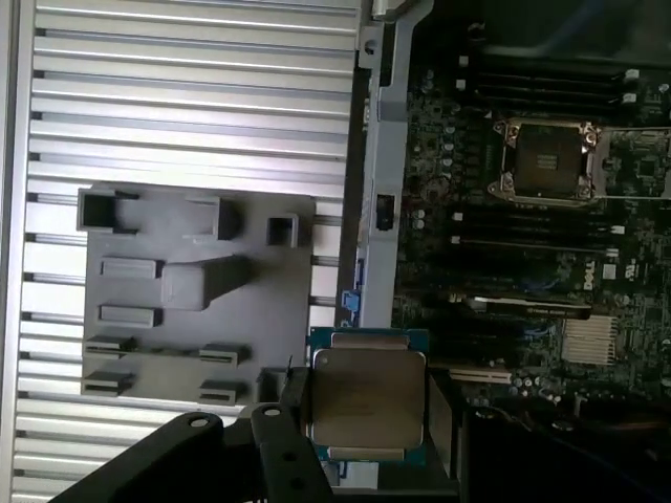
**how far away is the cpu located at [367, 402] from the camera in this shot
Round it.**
About 16 cm.

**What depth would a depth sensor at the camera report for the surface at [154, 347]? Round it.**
About 40 cm.

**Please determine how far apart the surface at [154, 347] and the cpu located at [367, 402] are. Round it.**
About 31 cm.

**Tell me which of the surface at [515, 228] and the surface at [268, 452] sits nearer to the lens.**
The surface at [268, 452].

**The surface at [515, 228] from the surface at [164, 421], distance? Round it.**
About 39 cm.

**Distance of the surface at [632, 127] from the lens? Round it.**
About 37 cm.

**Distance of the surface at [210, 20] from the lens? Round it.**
About 39 cm.

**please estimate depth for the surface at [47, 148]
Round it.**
About 40 cm.

